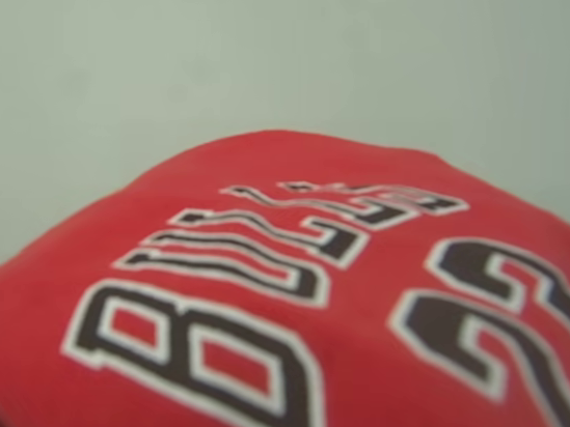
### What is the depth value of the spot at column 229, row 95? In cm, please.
51.8 cm

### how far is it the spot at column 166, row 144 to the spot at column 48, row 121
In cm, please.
15.5 cm

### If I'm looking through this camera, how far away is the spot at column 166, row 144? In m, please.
0.557 m

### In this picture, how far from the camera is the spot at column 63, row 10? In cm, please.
51.6 cm

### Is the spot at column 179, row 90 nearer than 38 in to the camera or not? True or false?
true

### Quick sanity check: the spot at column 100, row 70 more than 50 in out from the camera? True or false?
false

